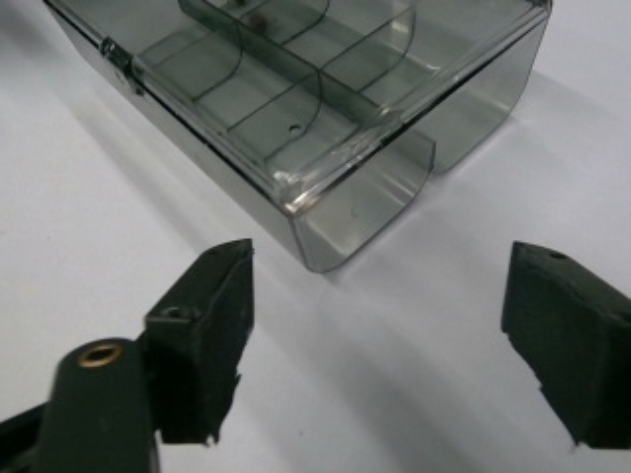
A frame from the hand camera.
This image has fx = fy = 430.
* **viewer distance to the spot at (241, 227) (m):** 0.17
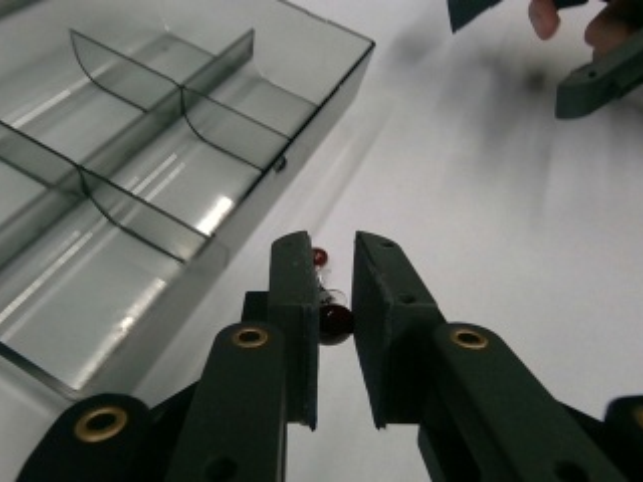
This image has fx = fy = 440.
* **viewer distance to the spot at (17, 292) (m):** 0.14
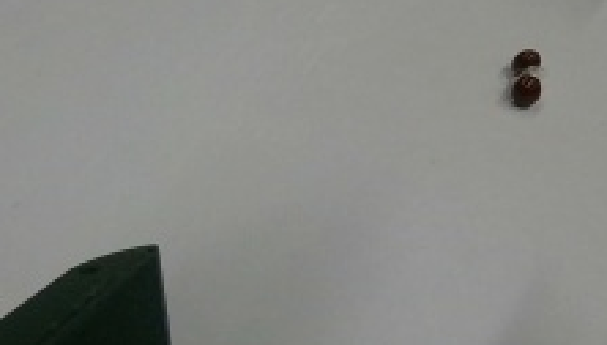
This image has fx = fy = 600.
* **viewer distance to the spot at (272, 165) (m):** 0.20
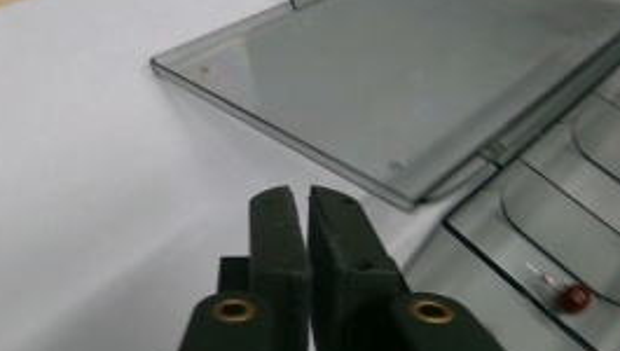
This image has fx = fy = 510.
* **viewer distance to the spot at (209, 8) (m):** 0.23
